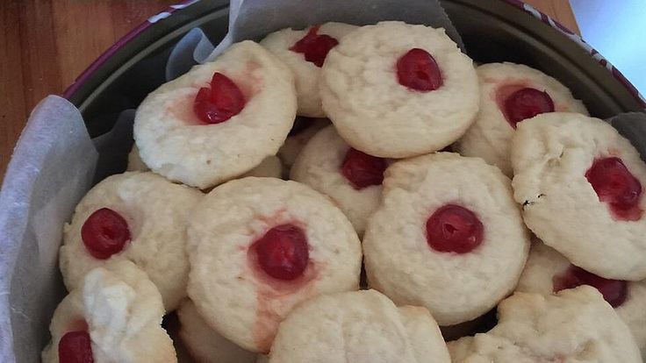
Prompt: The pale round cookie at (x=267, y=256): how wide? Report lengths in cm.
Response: 5.0 cm.

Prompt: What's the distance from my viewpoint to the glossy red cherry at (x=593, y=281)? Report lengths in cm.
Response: 32.4 cm.

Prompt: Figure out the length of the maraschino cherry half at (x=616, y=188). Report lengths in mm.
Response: 22 mm.

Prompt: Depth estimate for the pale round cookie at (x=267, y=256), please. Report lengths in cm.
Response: 31.0 cm.

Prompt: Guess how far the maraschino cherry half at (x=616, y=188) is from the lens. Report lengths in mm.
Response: 320 mm.

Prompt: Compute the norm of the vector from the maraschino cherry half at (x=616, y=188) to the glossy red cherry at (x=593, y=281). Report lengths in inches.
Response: 1.1 in.

